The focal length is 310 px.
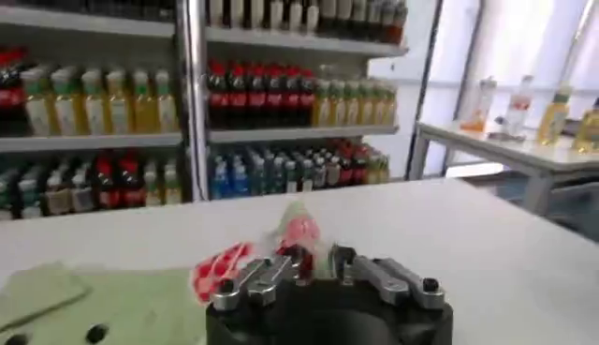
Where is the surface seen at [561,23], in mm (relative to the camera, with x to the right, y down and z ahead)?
(2125, -1243, 2507)

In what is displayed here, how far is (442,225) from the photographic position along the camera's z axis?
0.491 m

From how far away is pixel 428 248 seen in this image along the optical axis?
42.4 cm

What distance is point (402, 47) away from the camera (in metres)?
1.408

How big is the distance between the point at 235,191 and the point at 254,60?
613 millimetres

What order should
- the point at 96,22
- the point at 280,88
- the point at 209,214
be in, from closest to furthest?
1. the point at 209,214
2. the point at 96,22
3. the point at 280,88

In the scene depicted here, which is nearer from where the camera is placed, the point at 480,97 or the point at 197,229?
the point at 197,229

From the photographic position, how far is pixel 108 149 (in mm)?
1206

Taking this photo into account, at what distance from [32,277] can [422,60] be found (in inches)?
93.58

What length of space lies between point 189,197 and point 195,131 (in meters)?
0.293

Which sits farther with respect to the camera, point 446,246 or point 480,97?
point 480,97

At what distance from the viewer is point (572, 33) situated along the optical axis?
2590mm

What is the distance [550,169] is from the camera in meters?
0.929

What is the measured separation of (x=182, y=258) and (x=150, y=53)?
3.789 ft

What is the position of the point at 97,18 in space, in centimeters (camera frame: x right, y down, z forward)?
(-60.0, -46.8, 90.7)

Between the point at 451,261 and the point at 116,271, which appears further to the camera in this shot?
the point at 451,261

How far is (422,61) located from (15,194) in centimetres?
232.3

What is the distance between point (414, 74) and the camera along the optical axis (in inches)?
87.22

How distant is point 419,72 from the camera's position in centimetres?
221.3

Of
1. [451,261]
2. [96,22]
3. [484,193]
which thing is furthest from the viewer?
[96,22]

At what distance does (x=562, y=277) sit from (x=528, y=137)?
1.017m

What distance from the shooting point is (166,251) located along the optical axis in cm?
37.5

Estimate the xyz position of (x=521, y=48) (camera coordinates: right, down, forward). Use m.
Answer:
(1.772, -1.025, 2.451)
